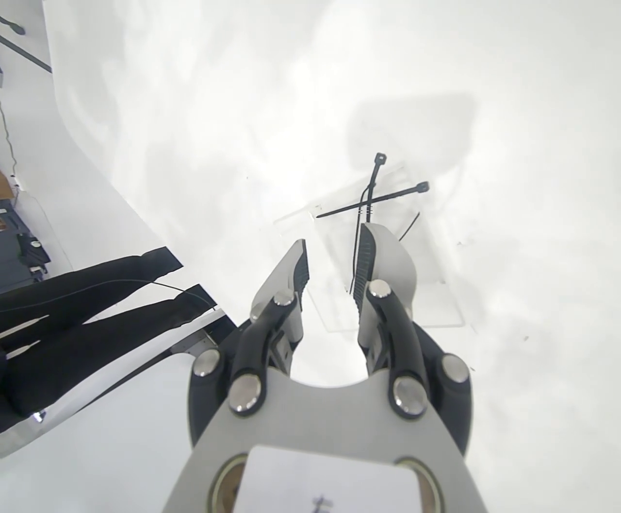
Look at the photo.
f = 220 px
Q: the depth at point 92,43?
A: I'd say 22.0 cm.
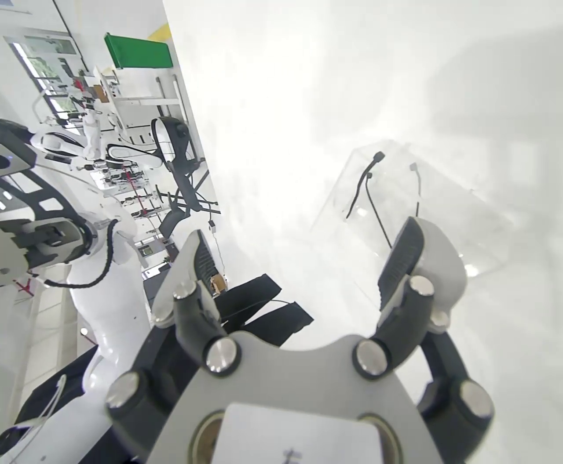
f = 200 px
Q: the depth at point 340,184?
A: I'd say 19.1 cm.
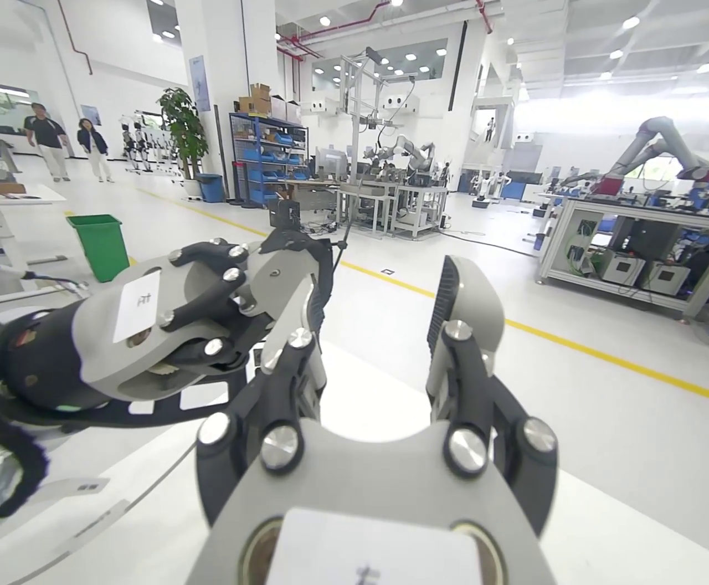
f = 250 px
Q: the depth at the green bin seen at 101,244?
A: I'd say 180.6 cm.
